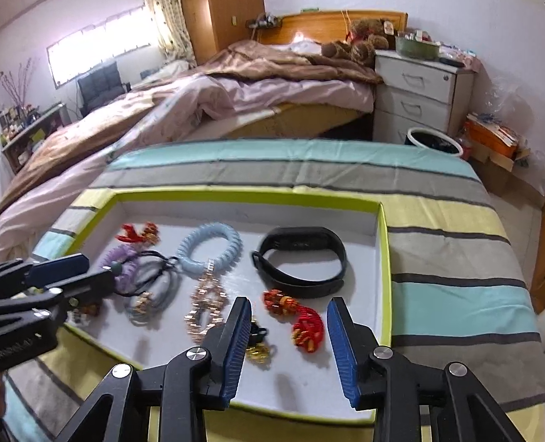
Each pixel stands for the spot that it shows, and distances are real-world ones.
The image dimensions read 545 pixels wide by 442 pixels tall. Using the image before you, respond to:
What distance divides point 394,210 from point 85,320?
0.298 metres

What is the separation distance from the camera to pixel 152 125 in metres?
0.623

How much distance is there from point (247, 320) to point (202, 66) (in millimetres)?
2290

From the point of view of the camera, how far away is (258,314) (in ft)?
0.525

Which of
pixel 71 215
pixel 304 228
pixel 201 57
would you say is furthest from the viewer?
pixel 201 57

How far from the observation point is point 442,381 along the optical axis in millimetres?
57

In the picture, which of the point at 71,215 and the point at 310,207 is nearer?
the point at 310,207

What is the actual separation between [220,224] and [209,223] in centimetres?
1.1

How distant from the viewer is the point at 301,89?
0.879m

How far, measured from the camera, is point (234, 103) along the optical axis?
82.1 cm

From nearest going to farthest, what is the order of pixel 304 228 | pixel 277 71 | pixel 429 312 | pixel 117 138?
pixel 429 312 → pixel 304 228 → pixel 117 138 → pixel 277 71

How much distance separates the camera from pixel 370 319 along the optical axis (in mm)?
146

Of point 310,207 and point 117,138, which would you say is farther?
point 117,138

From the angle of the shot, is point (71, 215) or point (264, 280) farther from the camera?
point (71, 215)

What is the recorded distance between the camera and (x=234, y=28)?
1830 mm

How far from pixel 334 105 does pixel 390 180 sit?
2.801ft

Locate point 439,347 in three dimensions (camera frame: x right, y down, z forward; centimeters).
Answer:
(10.4, 7.8, 12.0)

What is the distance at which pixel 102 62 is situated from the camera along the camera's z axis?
185.9cm

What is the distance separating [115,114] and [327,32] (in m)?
1.477

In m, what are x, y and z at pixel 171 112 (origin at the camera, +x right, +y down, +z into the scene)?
(-0.291, -0.314, 0.648)

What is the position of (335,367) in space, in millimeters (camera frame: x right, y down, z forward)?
(36, 84, 128)

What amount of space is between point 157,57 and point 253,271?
3.035m

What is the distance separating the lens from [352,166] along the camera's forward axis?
279mm
